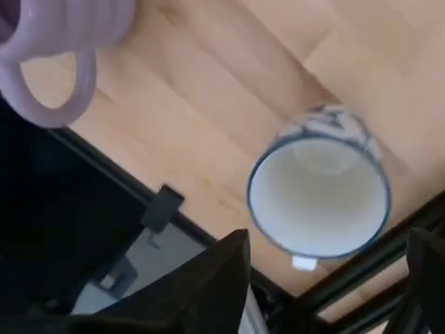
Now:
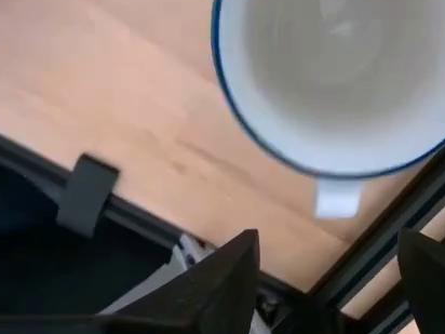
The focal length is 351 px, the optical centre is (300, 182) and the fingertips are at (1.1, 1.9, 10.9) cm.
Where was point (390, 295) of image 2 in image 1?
[356, 311]
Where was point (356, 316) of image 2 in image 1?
[330, 321]
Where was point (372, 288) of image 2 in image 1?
[341, 304]
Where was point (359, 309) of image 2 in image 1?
[332, 317]
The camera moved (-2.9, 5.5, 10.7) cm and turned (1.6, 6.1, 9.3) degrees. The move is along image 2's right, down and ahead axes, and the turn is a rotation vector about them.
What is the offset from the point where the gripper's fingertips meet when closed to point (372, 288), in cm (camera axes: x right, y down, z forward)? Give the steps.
Same point in image 1: (341, 304)
Lens distortion: small
Corrected for the turn = (341, 304) rotated by (-1.6, -6.1, -9.3) degrees = (324, 309)
Shift in x = 324 − 372 = -48 px
Pixels from centre = 324 − 300 = 24 px
Depth = (focal length × move right − pixels from centre × move ahead) ÷ shift = (351 × (-2.9) − 24 × 10.7) ÷ (-48) = (-1017.9 − 256.8) ÷ (-48) = -1274.7 ÷ (-48) = 26.6 cm
Right of the camera = (x − centre x) × depth ÷ focal length = (372 − 300) × 26.6 ÷ 351 = 5.5 cm
Down from the camera = (y − centre y) × depth ÷ focal length = (288 − 182) × 26.6 ÷ 351 = 8.0 cm
Offset = (right, down, depth) − fingertips = (5.5, 8.0, 26.6) − (1.1, 1.9, 10.9) = (4.4, 6.1, 15.7) cm
Is that point where the fingertips would close? no
